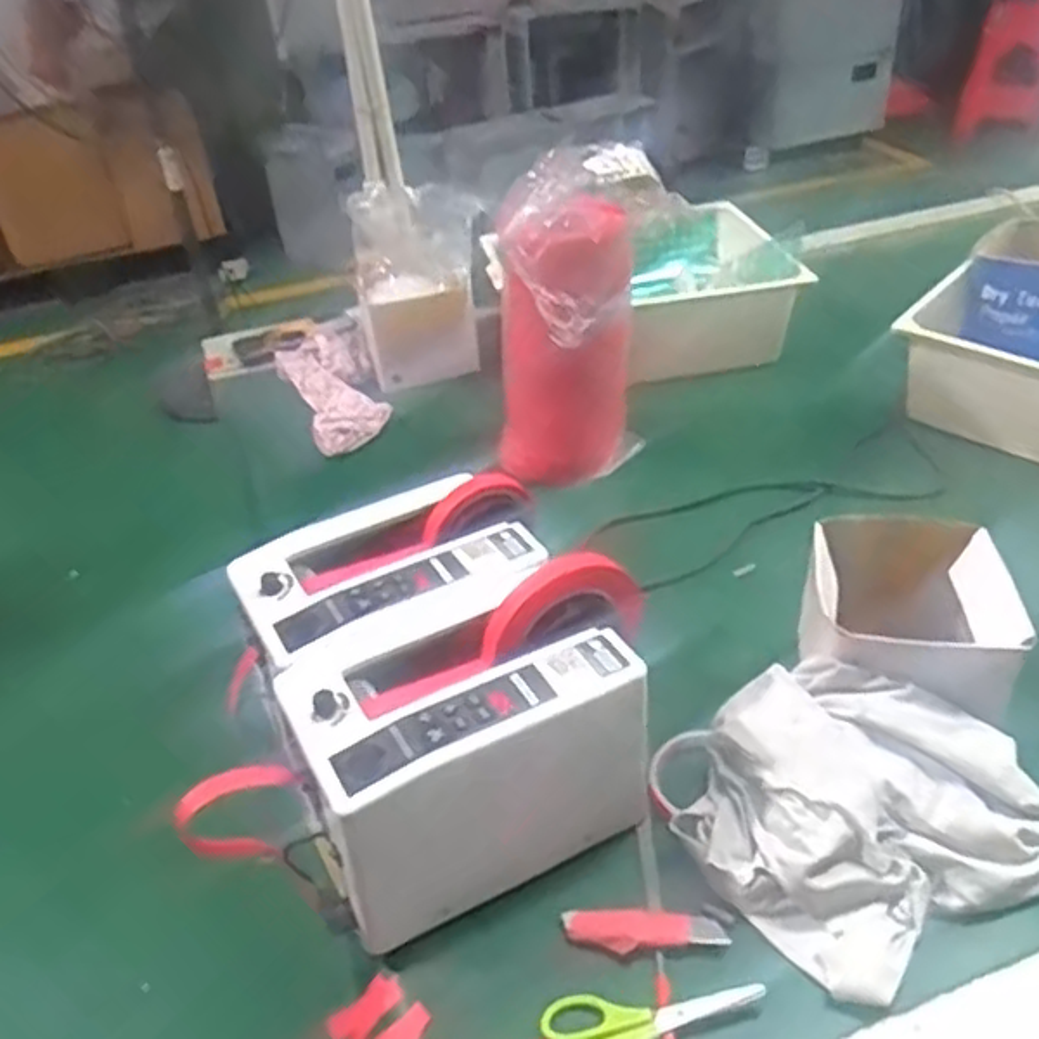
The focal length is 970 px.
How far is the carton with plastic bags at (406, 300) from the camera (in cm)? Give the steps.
Edges: (384, 181), (407, 389)
True span parallel to the image plane ≈ 26.4 cm
Span in the image = sqrt((407 - 384)^2 + (389 - 181)^2) = 209 px
Distance from the camera = focal length * true span / span in the image = 970 * 26.4 / 209 = 122.5 cm
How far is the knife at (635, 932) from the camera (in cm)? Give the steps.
Edges: (565, 935), (724, 930)
True span parallel to the image plane ≈ 10.1 cm
Span in the image = sqrt((724 - 565)^2 + (935 - 930)^2) = 159 px
Distance from the camera = focal length * true span / span in the image = 970 * 10.1 / 159 = 61.6 cm
